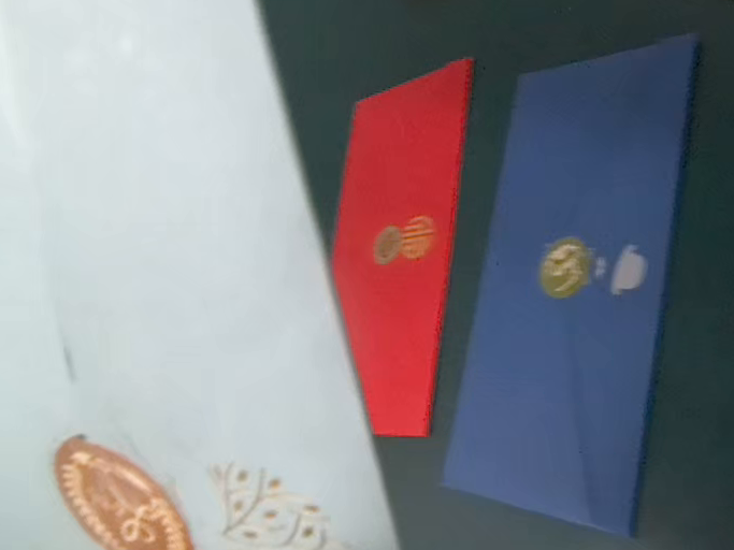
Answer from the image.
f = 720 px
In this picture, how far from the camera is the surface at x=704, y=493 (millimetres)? Estimated at 271 millimetres.
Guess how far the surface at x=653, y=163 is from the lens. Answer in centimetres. Roughly 32.8 centimetres from the viewpoint.
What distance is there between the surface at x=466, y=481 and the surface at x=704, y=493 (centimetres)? They're about 12.0 centimetres apart.
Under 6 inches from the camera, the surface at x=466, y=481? Nope.
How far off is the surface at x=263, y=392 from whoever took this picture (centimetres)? I'd estimate 10.6 centimetres.
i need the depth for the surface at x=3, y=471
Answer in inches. It's about 6.0 inches away.
